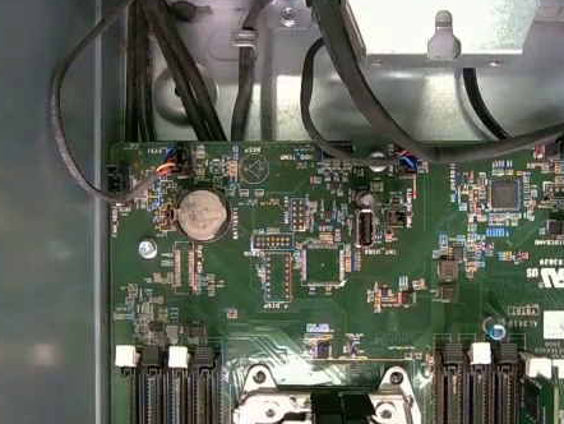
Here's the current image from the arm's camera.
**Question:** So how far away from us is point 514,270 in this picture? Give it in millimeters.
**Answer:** 200 millimeters

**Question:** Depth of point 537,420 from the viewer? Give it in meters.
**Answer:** 0.178 meters

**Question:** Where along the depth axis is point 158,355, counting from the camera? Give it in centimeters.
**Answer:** 19.4 centimeters

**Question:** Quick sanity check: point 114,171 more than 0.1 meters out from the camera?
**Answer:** yes

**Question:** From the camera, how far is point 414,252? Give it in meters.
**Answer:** 0.203 meters

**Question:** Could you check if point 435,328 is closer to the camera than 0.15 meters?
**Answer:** no

